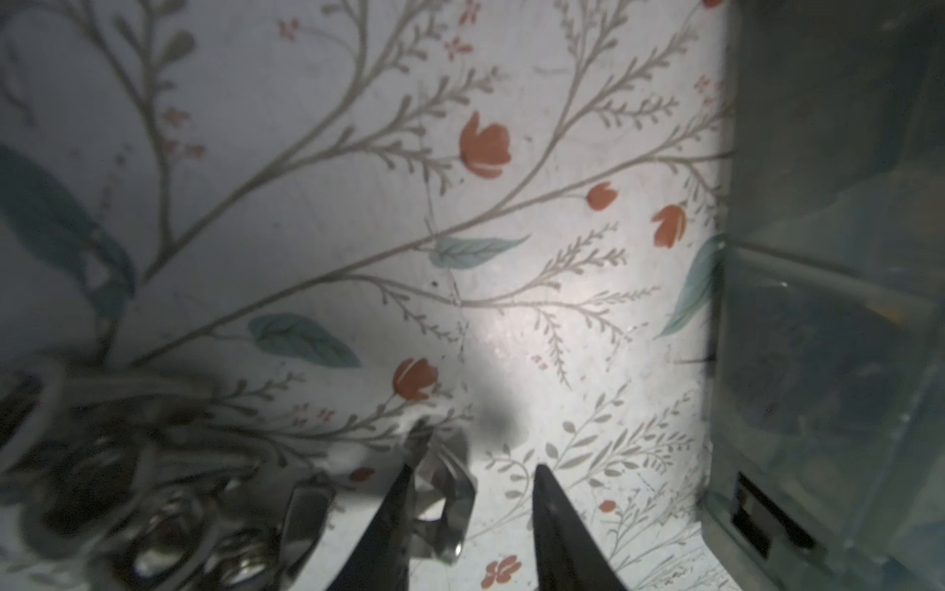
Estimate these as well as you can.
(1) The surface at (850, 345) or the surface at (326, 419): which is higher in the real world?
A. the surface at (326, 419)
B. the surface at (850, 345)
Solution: B
